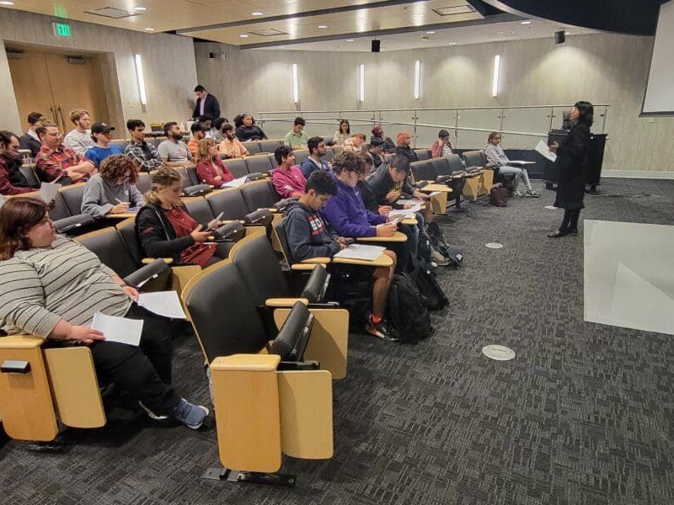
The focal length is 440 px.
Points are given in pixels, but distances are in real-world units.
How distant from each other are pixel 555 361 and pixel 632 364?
1.38 feet

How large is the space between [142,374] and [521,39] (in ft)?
38.4

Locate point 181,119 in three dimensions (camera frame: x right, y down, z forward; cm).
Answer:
(-359, -306, 1015)

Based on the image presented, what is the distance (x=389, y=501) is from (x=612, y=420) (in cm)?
121

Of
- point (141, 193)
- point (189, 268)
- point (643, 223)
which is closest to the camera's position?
point (189, 268)

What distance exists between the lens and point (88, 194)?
322 centimetres

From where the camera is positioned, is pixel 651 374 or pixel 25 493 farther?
pixel 651 374

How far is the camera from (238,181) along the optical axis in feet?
14.7

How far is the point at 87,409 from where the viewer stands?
5.84 ft

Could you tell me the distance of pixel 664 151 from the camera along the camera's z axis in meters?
9.83

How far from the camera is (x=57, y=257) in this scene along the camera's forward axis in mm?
1890

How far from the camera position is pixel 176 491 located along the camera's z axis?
5.54ft

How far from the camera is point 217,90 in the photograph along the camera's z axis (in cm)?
1120

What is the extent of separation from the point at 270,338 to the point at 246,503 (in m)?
0.70

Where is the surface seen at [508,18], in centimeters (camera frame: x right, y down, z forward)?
(314, -431, 822)

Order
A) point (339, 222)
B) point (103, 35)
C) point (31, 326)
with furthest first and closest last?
1. point (103, 35)
2. point (339, 222)
3. point (31, 326)

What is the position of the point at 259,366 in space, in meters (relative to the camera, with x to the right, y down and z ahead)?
(-0.26, 0.38, 1.46)

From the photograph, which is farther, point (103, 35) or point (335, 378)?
point (103, 35)

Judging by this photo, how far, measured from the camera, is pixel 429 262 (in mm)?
4058

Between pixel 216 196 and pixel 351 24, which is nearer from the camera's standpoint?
pixel 216 196

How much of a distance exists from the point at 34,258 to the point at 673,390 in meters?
3.13

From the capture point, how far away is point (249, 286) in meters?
2.06

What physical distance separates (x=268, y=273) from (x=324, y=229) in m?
0.77
